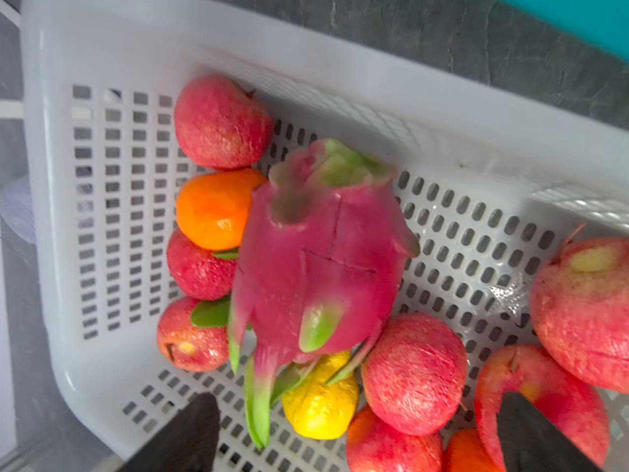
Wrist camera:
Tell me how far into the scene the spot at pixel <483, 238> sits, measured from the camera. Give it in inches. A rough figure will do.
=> 7 inches
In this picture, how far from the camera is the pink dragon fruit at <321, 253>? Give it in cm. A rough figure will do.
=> 14 centimeters
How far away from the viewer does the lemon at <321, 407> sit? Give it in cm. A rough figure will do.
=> 21 centimeters
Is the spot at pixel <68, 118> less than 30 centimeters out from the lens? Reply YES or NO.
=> YES
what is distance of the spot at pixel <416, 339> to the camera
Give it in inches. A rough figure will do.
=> 7 inches
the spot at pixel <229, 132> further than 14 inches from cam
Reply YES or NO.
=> NO
